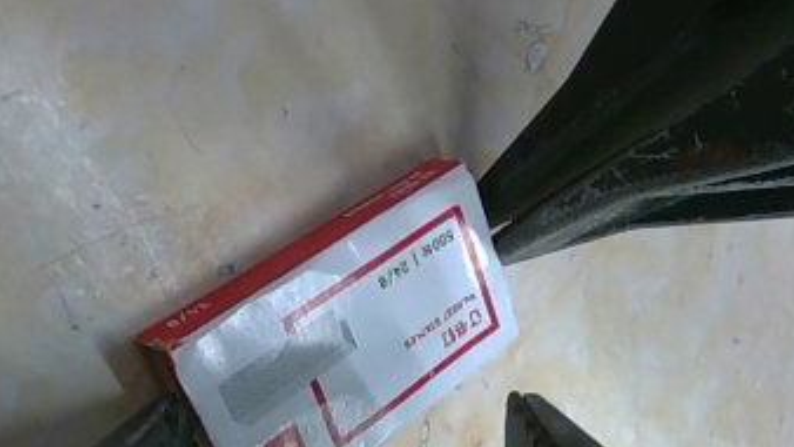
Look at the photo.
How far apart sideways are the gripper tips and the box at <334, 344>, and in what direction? Something like 0.1 inches left.
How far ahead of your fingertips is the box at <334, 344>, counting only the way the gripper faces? Roughly 0.5 inches.
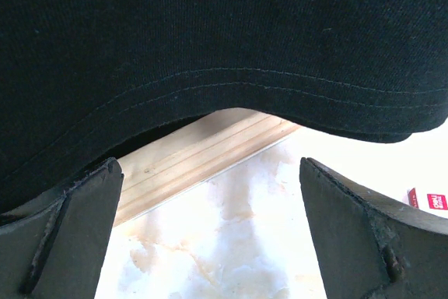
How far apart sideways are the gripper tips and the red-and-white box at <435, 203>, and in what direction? Something like 5.6 inches right.
